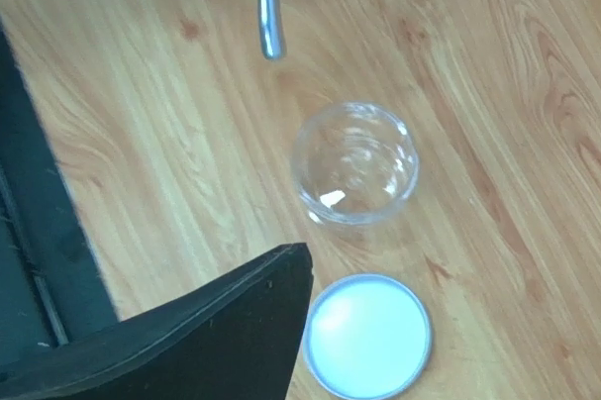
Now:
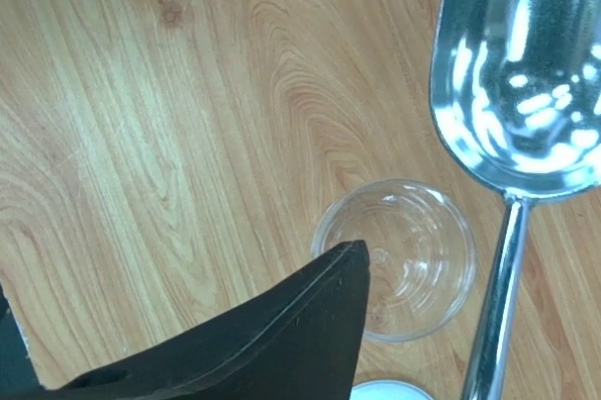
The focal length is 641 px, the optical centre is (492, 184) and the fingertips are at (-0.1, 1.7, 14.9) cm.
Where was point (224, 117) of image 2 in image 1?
[232, 95]
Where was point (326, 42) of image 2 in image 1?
[303, 38]
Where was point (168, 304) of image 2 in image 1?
[196, 227]
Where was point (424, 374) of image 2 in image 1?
[401, 275]
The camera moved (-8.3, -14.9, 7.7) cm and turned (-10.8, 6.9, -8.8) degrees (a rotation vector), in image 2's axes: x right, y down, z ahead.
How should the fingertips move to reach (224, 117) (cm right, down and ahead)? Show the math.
In image 1: (232, 95)
Lens distortion: small
Corrected for the turn = (232, 95) rotated by (10.8, -6.9, 8.8) degrees = (149, -93)
Shift in y = -93 − 117 = -210 px
Pixels from centre = -93 − 184 = -277 px
Depth = (focal length × move down − pixels from centre × move ahead) / shift = (641 × (-14.9) − (-277) × 7.7) / (-210) = (-9550.9 − (-2132.9)) / (-210) = -7418 / (-210) = 35.3 cm
Right of the camera = (x − centre x) × depth / focal length = (224 − 492) × 35.3 / 641 = -14.8 cm
Down from the camera = (y − centre y) × depth / focal length = (117 − 184) × 35.3 / 641 = -3.7 cm
From the fingertips = (right, down, depth) − fingertips = (-14.8, -3.7, 35.3) − (-0.1, 1.7, 14.9) = (-14.7, -5.4, 20.4) cm
Would the fingertips close on that exact spot? no
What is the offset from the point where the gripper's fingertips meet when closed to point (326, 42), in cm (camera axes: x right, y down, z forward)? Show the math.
In image 1: (303, 38)
Lens distortion: small
Corrected for the turn = (303, 38) rotated by (10.8, -6.9, 8.8) degrees = (237, -144)
Shift in y = -144 − 42 = -186 px
Pixels from centre = -144 − 184 = -328 px
Depth = (focal length × move down − pixels from centre × move ahead) / shift = (641 × (-14.9) − (-328) × 7.7) / (-186) = (-9550.9 − (-2525.6)) / (-186) = -7025.3 / (-186) = 37.8 cm
Right of the camera = (x − centre x) × depth / focal length = (326 − 492) × 37.8 / 641 = -9.8 cm
Down from the camera = (y − centre y) × depth / focal length = (42 − 184) × 37.8 / 641 = -8.4 cm
From the fingertips = (right, down, depth) − fingertips = (-9.8, -8.4, 37.8) − (-0.1, 1.7, 14.9) = (-9.7, -10.1, 22.9) cm
Would the fingertips close on that exact spot? no
